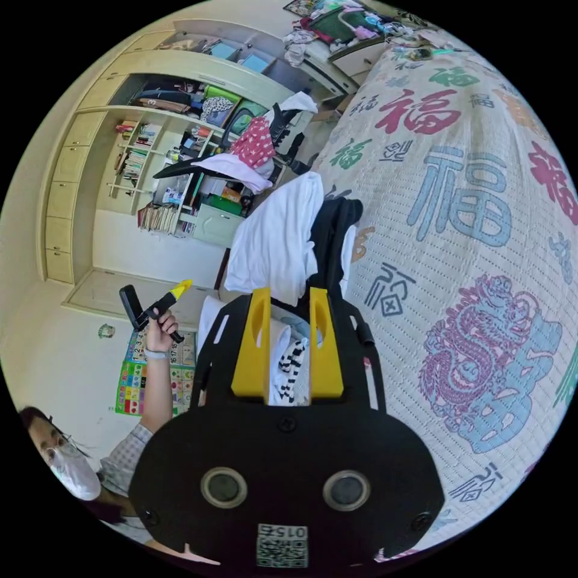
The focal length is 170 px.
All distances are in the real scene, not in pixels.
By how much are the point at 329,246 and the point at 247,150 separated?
657 millimetres

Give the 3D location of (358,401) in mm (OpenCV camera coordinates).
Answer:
(26, 41, 54)

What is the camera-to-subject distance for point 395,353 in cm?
16.2

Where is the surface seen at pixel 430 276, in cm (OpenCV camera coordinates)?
(14.8, -1.9, 14.3)

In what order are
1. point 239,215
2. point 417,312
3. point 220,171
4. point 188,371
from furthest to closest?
point 239,215, point 188,371, point 220,171, point 417,312

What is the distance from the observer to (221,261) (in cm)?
238.7

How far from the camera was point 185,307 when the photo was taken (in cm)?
187.7

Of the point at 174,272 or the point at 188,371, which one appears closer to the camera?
the point at 188,371

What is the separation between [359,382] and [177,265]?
2.594 meters

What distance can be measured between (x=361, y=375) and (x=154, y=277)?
2719 millimetres

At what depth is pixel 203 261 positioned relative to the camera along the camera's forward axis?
2230mm

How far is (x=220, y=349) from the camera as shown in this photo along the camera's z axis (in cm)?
7.4

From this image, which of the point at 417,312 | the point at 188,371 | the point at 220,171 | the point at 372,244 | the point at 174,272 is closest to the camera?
the point at 417,312

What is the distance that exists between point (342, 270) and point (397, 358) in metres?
0.132

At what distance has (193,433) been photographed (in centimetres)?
3.8

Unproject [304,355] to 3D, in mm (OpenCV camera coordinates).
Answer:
(24, 102, 271)

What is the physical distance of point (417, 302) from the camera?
15.1cm

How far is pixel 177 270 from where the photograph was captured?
2089 mm

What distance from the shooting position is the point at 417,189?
0.509ft

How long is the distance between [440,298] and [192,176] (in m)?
1.850

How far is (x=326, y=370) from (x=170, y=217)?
186.7 cm

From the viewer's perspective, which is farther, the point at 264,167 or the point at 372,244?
the point at 264,167
